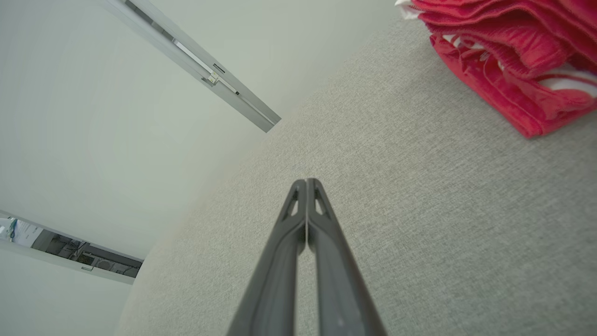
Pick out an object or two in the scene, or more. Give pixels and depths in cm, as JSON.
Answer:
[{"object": "garment", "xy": [508, 56], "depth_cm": 13.2}]

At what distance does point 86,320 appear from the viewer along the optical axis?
2.508 ft

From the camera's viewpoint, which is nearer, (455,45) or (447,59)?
(455,45)

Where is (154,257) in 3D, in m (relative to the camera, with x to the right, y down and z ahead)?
(-0.342, 0.216, 0.545)

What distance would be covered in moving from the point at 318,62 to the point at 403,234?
629mm

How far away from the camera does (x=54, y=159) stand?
0.769m

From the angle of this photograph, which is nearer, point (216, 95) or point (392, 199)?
point (392, 199)

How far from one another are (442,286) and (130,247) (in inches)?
53.85

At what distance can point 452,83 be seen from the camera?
19.8cm

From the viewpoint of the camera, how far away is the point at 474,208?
5.58 inches

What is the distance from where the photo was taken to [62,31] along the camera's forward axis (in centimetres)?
55.4

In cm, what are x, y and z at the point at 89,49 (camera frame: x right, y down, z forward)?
(-55.2, -31.2, 58.8)

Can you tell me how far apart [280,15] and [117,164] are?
2.452ft

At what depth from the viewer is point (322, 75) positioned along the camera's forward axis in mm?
702

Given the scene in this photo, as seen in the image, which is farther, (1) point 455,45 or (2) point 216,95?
(2) point 216,95

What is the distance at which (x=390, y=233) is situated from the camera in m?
0.168

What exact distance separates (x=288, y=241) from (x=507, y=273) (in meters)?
0.128

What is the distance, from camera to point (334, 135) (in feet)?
0.904
